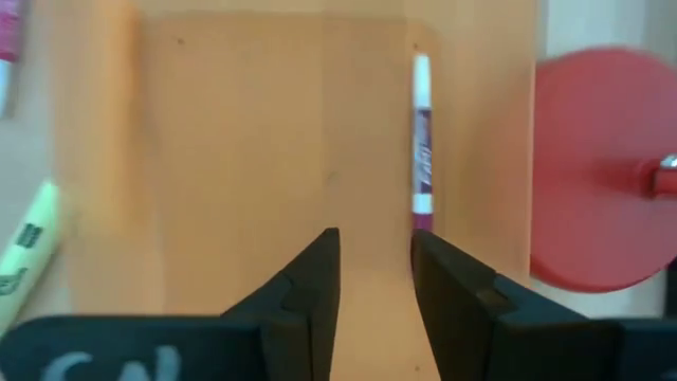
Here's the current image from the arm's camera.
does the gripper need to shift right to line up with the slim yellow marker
no

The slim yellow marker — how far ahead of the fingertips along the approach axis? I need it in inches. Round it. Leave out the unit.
2

